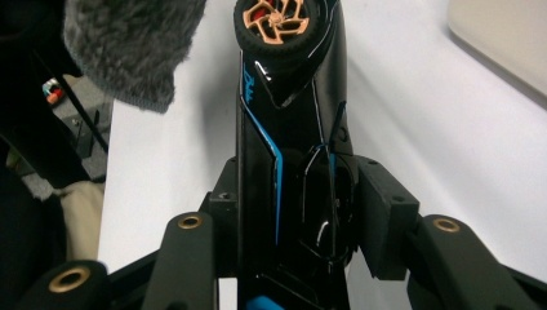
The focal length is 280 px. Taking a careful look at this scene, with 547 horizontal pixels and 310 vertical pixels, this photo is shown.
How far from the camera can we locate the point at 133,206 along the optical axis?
17.0cm

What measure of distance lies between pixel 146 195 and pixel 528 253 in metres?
0.20

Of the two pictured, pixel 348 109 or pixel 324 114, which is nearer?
pixel 324 114

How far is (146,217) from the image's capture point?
16.3 cm

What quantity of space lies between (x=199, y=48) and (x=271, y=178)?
9.29 inches

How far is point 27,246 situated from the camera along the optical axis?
0.23 meters

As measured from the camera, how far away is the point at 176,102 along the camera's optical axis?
226mm

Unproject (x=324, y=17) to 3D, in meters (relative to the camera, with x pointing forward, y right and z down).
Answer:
(0.076, 0.014, -0.037)

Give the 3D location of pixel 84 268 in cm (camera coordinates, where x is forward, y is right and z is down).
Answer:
(5.6, -3.8, 2.3)

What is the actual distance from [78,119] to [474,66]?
1497mm

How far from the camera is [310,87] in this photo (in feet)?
0.26

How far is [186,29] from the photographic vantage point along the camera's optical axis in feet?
0.38

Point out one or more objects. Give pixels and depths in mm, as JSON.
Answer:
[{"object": "toy car", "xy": [290, 129], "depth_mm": 78}]

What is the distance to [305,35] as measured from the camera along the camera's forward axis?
2.94 inches

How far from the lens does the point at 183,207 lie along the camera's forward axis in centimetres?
16.5

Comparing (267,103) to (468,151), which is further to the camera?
(468,151)

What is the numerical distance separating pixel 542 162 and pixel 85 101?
5.374ft

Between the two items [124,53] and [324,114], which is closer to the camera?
[324,114]
